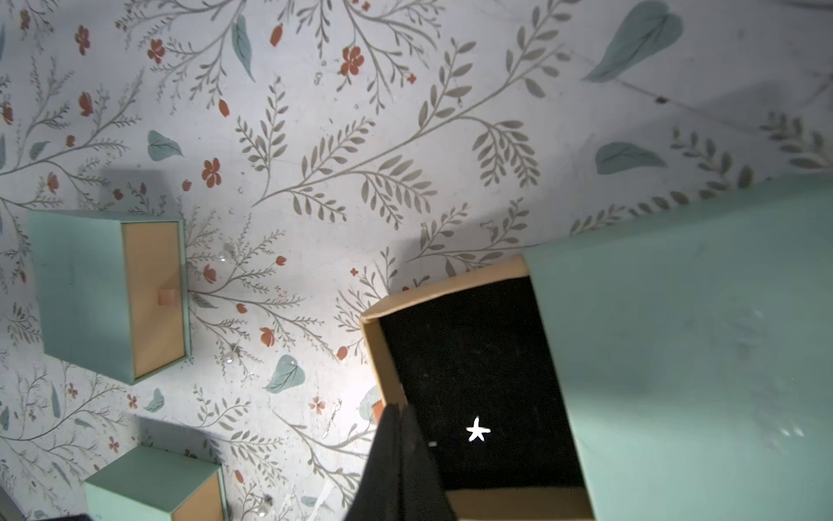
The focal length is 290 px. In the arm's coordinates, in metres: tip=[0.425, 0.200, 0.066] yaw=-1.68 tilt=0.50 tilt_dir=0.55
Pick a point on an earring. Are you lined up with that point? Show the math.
Earring: at (478, 428)
Going straight down, the gripper lands at: (430, 373)
Gap right in the image ~ 0.020 m
Gap up in the image ~ -0.020 m
Image right, in the arm's axes = (cos(yaw), sin(yaw)) = (cos(-1.68), sin(-1.68)) = (-0.109, -0.994)
Image up, in the arm's axes = (-sin(yaw), cos(yaw)) = (0.994, -0.109)
Move = gap right * image right + gap up * image up = 0.020 * (-0.109, -0.994) + (-0.020) * (0.994, -0.109) = (-0.022, -0.018) m
Target = tip + move = (0.425, 0.200) + (-0.022, -0.018) = (0.403, 0.182) m
Length of the move = sqrt((-0.022)**2 + (-0.018)**2) = 0.028 m
Lined up (within 0.02 m)? 0.028 >= 0.02, so no
